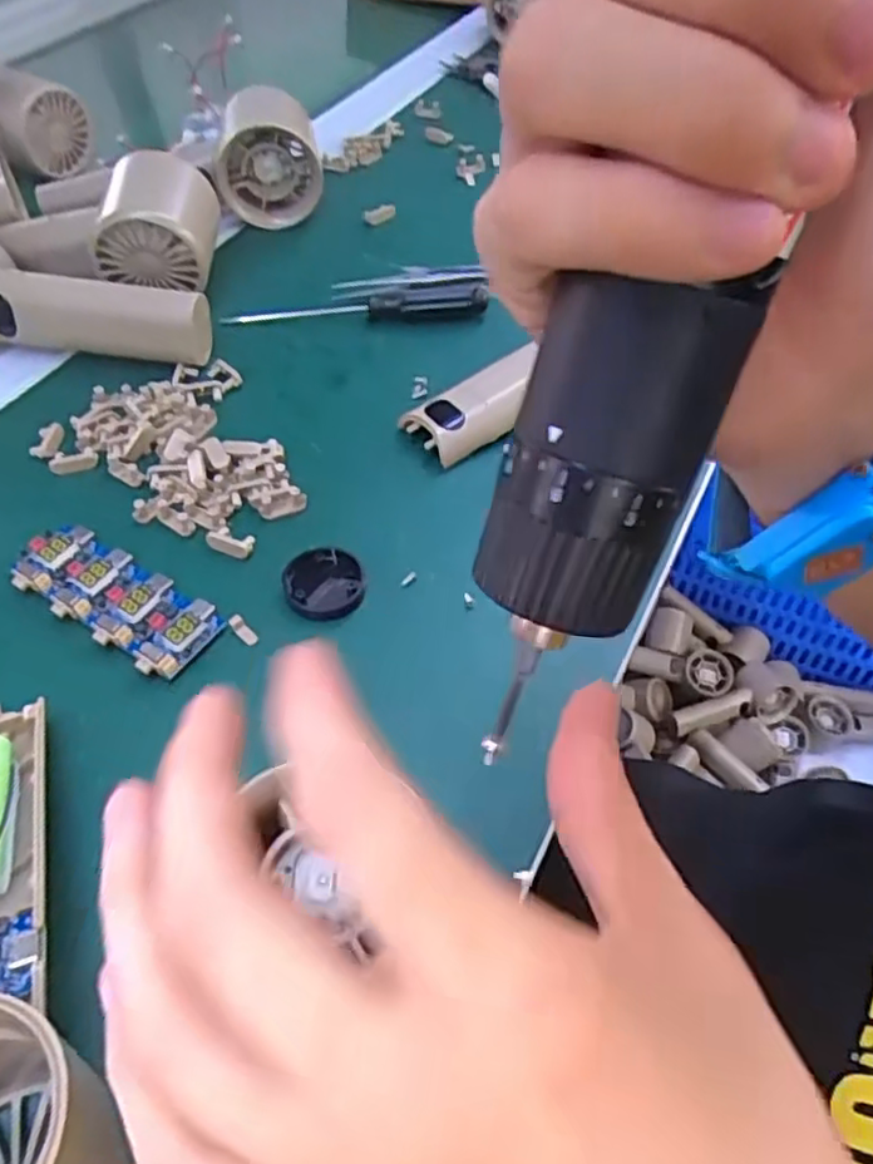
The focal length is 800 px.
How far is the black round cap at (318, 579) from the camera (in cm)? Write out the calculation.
Endpoints: (281, 583), (365, 583)
Actual span ≈ 3.2 cm
Apparent span = 365 − 281 = 84 px
Depth = focal length × actual span / apparent span = 800 × 3.2 / 84 = 30.5 cm
